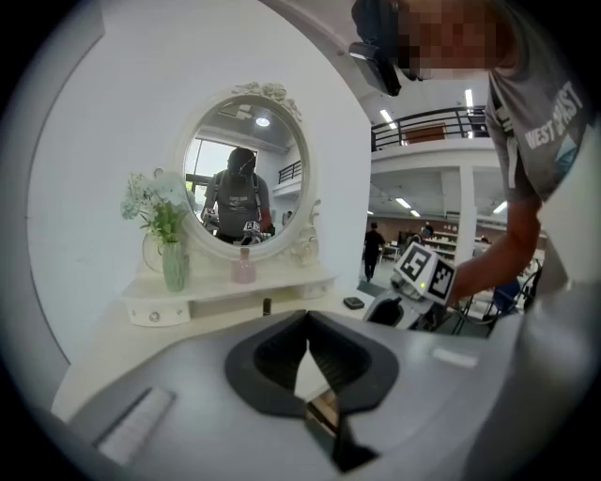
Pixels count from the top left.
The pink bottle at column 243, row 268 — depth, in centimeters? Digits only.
41.6
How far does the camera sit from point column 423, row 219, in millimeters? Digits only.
4572
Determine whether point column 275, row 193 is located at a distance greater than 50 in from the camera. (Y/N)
N.
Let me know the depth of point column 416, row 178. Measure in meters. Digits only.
2.672
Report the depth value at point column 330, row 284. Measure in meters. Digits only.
0.583
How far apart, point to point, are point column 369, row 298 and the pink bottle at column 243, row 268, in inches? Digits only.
21.4
